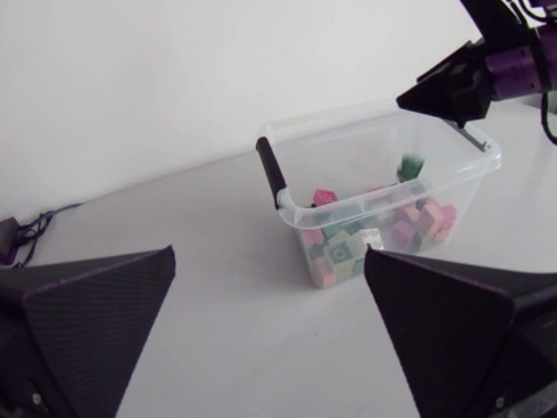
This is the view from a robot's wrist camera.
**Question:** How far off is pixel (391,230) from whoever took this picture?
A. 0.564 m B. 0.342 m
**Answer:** B. 0.342 m

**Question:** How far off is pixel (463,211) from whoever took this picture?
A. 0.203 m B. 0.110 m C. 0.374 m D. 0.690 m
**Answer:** C. 0.374 m

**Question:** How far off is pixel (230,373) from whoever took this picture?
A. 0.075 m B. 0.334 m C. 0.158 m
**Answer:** B. 0.334 m

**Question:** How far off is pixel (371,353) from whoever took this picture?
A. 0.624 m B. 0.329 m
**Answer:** B. 0.329 m

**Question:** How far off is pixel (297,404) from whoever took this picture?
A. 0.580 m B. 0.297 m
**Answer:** B. 0.297 m

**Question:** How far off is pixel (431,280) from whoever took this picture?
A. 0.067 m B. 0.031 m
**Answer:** A. 0.067 m

